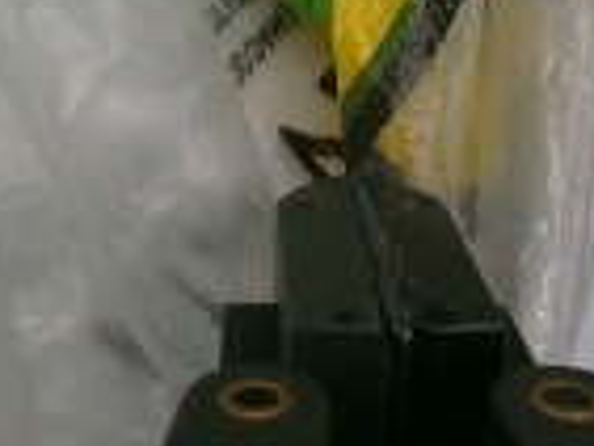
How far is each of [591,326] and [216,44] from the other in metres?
0.068

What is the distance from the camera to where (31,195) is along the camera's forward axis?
10.5 cm

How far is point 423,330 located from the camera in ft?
0.251

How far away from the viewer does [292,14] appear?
0.119 m

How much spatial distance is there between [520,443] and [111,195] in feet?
0.171

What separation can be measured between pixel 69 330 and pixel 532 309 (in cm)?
5.0

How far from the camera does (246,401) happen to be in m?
0.075

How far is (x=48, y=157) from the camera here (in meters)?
0.108

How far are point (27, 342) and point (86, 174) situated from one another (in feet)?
0.065

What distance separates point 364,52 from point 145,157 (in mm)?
27

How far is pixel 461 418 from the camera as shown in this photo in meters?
0.079

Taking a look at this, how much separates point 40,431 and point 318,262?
0.033m

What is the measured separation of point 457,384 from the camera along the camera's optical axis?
0.078 m

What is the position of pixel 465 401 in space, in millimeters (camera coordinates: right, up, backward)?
(14, -15, -78)

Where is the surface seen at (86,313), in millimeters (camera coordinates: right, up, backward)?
(-22, -10, -96)

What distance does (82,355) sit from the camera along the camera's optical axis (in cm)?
9.5

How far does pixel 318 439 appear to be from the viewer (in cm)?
6.8

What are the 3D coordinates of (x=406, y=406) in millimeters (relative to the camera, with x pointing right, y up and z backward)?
(9, -16, -78)
